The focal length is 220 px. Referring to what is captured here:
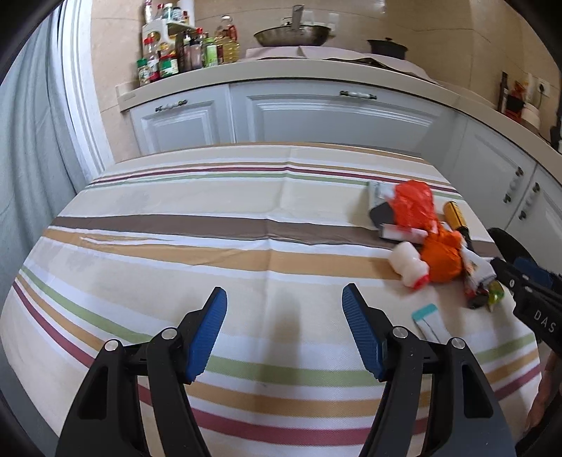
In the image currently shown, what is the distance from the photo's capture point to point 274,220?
222 millimetres

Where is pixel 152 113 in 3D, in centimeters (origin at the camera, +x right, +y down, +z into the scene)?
(-45.0, -41.9, 54.7)

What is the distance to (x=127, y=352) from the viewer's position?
63 millimetres

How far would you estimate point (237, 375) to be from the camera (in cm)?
11.4

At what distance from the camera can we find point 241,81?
516mm

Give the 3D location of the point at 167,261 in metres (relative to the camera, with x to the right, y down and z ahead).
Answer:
(-0.110, 0.024, 0.182)

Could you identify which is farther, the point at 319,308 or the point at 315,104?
the point at 315,104

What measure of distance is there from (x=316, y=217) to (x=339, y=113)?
0.54m

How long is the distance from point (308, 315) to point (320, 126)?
0.64 m

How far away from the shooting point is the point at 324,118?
1.977 ft

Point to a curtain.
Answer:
[31, 148]

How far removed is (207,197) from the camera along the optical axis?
257 mm

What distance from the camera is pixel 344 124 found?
0.61 meters

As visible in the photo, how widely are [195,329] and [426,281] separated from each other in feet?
0.55

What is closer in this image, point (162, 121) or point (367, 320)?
point (367, 320)

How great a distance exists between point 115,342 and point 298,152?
0.36 metres

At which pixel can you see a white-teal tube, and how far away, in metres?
[430,324], 0.126 metres

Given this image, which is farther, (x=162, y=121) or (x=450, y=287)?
(x=162, y=121)

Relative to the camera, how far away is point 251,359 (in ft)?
0.40
